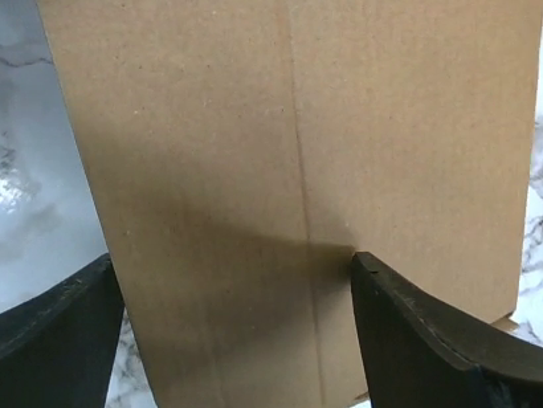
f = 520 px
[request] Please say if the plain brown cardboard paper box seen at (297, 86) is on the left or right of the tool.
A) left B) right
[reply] B
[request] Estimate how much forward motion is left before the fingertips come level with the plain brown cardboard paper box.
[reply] 1.9 cm
